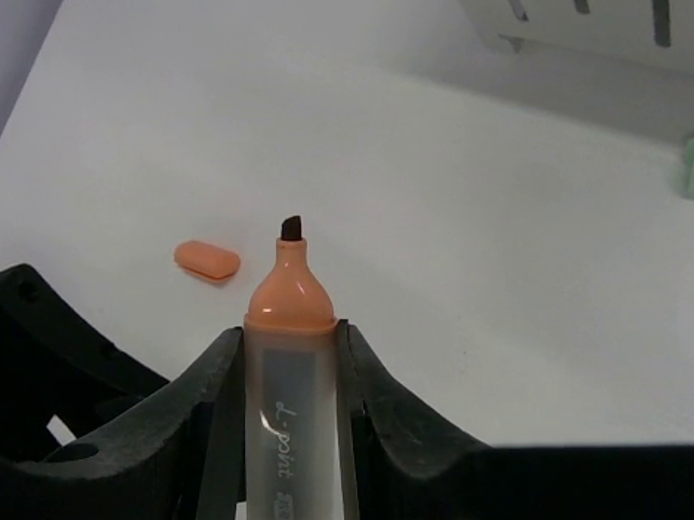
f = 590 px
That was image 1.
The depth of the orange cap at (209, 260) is 365mm.
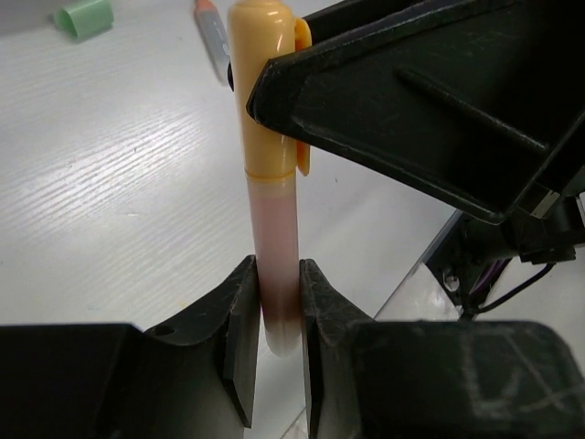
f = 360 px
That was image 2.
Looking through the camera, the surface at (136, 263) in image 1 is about 422mm away.
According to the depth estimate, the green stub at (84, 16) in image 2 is 290mm from the camera.
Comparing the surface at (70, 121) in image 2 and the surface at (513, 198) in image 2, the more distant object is the surface at (70, 121) in image 2.
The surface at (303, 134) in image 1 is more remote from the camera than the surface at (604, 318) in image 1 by 110mm.
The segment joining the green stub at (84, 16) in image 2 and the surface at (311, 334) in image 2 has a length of 359mm.
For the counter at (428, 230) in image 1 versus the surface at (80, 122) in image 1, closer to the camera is the counter at (428, 230) in image 1.
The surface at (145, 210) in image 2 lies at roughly 294mm from the camera.
